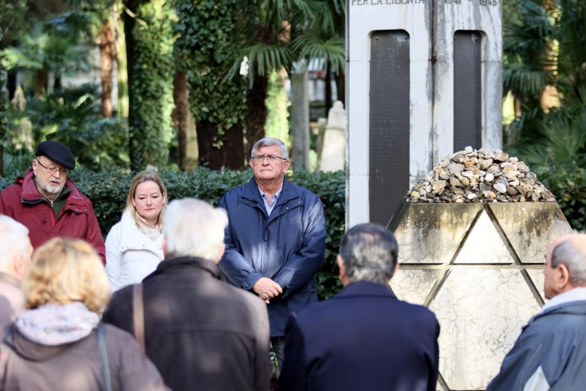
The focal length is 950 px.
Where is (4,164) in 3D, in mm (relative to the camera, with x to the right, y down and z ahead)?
(-4394, -478, 14412)

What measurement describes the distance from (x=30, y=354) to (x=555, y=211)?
362 centimetres

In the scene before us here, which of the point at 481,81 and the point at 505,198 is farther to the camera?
the point at 481,81

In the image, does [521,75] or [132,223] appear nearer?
[132,223]

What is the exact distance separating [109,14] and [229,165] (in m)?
15.7

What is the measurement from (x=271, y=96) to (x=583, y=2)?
277 inches

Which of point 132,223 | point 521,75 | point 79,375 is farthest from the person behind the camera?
point 521,75

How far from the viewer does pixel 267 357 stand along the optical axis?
3.89 meters

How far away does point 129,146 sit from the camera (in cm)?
2369

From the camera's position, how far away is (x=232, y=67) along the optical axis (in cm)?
1415

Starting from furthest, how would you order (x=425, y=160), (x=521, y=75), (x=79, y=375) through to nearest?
(x=521, y=75), (x=425, y=160), (x=79, y=375)

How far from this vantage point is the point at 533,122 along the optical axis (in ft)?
51.3

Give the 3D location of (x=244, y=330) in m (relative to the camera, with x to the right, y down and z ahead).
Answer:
(-0.19, 0.54, 3.77)

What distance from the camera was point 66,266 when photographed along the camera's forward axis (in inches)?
133

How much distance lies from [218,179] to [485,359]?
4.47 meters

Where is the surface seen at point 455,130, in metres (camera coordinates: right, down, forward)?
(1.48, -0.59, 8.69)

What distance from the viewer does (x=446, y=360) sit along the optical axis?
581 centimetres

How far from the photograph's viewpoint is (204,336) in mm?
3714

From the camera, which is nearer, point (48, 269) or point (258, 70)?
point (48, 269)

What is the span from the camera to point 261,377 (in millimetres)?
3879

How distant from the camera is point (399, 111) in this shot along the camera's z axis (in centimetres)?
850

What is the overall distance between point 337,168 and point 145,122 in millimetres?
4564

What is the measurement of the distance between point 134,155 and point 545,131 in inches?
386
